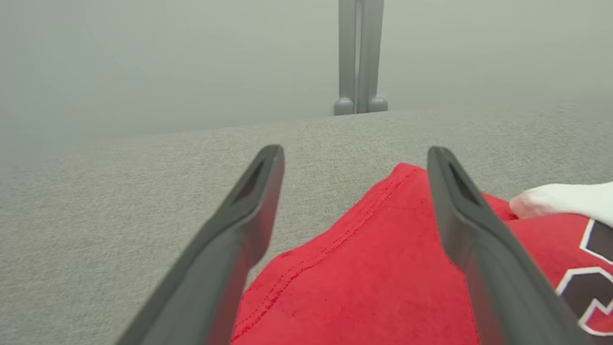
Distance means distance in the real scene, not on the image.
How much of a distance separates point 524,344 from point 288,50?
62.8 centimetres

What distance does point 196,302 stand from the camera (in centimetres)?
6.6

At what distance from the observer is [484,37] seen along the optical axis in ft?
2.103

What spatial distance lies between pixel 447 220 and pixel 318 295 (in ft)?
0.456

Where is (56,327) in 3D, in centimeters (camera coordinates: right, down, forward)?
(-13.8, 8.6, 21.6)

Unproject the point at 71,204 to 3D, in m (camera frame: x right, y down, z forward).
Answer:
(-0.184, 0.024, 0.300)

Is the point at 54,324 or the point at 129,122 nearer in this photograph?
the point at 54,324

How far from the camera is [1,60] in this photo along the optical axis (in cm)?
59.0

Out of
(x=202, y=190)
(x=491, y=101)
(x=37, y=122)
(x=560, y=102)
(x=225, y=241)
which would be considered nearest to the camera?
(x=225, y=241)

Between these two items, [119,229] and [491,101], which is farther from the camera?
[491,101]

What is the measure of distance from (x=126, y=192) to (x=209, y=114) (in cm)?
40.7

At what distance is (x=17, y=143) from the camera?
26.79 inches

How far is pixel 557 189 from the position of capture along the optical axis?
0.212 m

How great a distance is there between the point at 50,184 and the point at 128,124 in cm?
39.0

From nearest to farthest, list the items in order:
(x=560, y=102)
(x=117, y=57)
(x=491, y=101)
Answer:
(x=560, y=102) → (x=117, y=57) → (x=491, y=101)

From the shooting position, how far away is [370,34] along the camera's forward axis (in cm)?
62.1

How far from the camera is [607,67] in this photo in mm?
712

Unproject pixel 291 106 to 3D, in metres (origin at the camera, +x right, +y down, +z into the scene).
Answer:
(-0.028, -0.131, 0.701)

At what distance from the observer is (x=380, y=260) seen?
0.225 meters

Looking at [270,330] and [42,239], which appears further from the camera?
[42,239]

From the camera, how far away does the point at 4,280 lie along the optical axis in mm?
245

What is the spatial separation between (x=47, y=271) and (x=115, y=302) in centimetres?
6.0

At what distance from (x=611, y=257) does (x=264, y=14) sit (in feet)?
1.867
